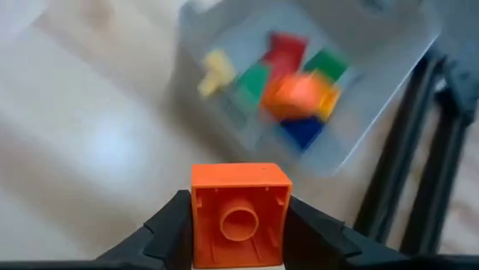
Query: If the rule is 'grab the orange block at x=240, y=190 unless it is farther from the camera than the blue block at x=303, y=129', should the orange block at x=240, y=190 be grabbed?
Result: Yes.
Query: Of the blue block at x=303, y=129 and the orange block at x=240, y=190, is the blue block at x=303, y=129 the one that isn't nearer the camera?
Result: Yes.
